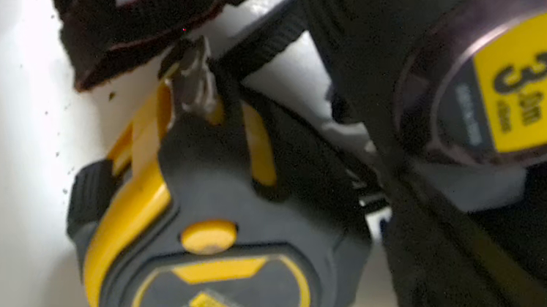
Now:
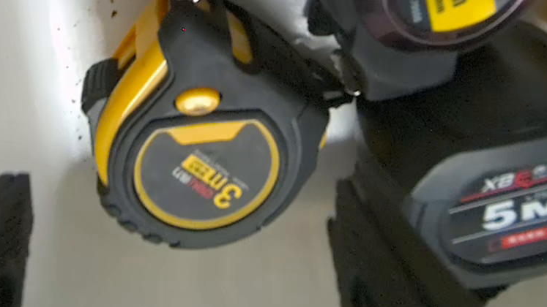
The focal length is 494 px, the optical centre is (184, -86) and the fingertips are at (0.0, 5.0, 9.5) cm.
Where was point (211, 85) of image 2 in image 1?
[225, 217]
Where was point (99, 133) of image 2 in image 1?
[89, 263]
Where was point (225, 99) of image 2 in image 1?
[243, 231]
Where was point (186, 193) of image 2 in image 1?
out of view
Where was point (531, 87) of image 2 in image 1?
out of view
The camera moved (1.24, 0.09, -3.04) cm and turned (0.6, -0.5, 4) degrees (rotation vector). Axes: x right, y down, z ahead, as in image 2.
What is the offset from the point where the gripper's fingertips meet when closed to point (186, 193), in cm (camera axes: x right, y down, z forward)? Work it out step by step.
Same point in image 1: out of view, so can't triangulate
Depth by eye ≈ 12.9 cm
Right of the camera ≈ 0.1 cm
Down from the camera ≈ 6.8 cm
Offset = (right, down, depth) − fingertips = (0.1, 6.8, 12.9) − (0.0, 5.0, 9.5) = (0.1, 1.8, 3.4) cm
Between the fingers? no
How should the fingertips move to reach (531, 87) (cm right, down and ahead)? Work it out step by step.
Same point in image 1: out of view, so can't triangulate
Depth by eye ≈ 12.3 cm
Right of the camera ≈ 8.7 cm
Down from the camera ≈ 4.0 cm
Offset = (right, down, depth) − fingertips = (8.7, 4.0, 12.3) − (0.0, 5.0, 9.5) = (8.7, -1.0, 2.8) cm
Between the fingers? no
